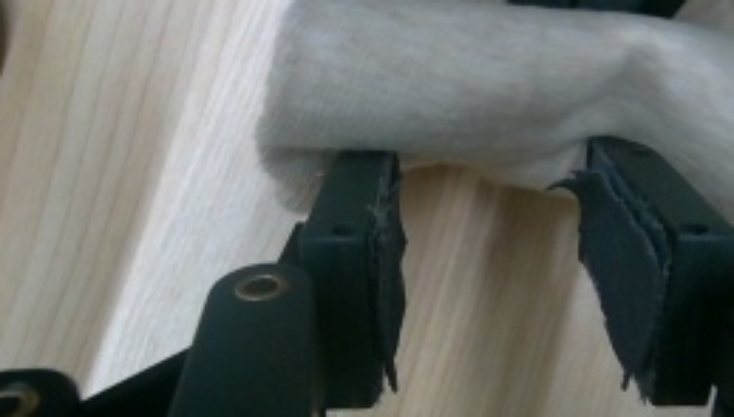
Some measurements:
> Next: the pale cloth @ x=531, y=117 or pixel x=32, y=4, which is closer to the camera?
pale cloth @ x=531, y=117
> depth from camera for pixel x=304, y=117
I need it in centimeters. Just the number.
8.5
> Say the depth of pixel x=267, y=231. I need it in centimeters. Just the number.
13.7
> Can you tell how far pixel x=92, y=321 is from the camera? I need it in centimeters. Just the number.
14.3
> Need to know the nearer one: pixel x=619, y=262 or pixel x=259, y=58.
pixel x=619, y=262
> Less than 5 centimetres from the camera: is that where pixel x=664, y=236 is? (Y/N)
N
